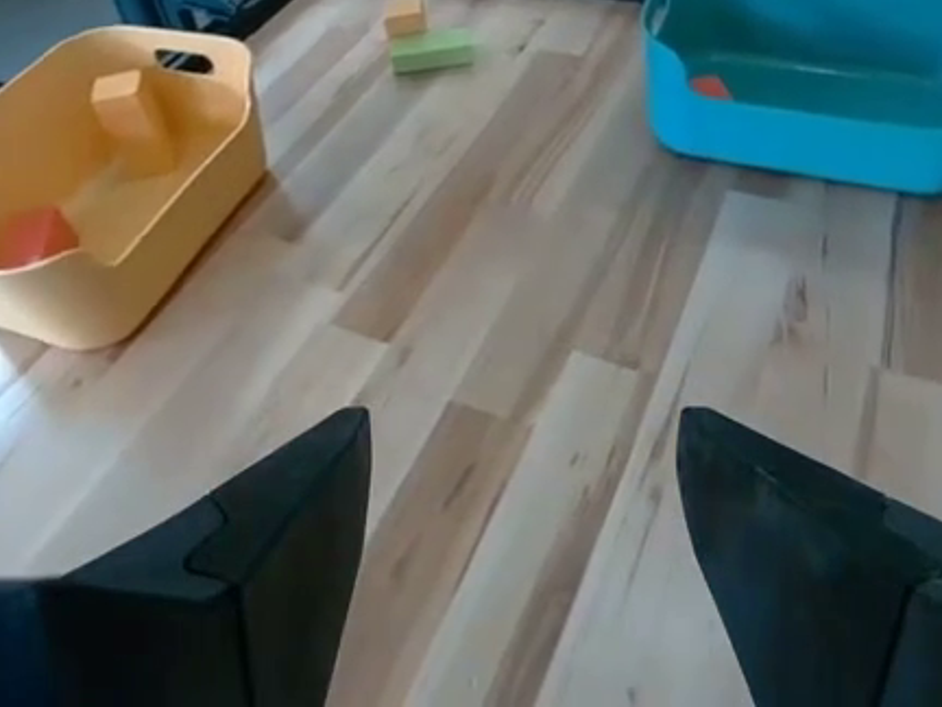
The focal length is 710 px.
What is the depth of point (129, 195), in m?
0.46
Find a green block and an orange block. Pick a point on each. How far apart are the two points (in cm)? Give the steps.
Green block: pixel (441, 49), depth ≈ 52.4 cm
Orange block: pixel (38, 236), depth ≈ 40.3 cm
Gap across the image ≈ 27.4 cm
Depth gap = 52.4 - 40.3 = 12.1 cm
Distance = √(gap across the image² + depth gap²) = √(27.4² + 12.1²) = 30.0 cm
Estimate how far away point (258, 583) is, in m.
0.06
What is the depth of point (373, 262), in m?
0.41
